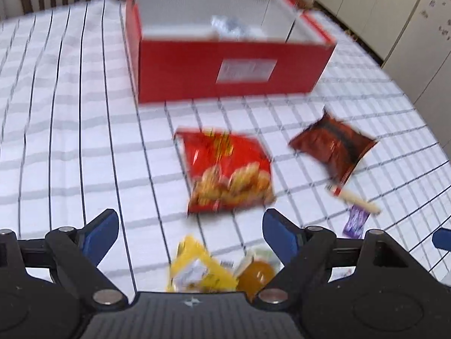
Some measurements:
The distance from the red chips bag at [228, 167] to the red box at [180, 58] is 13.9 centimeters.
Measured across, the red chips bag at [228, 167] comes to 8.5 centimeters.
The camera's distance to the red chips bag at [228, 167] comes out to 26.2 centimeters.
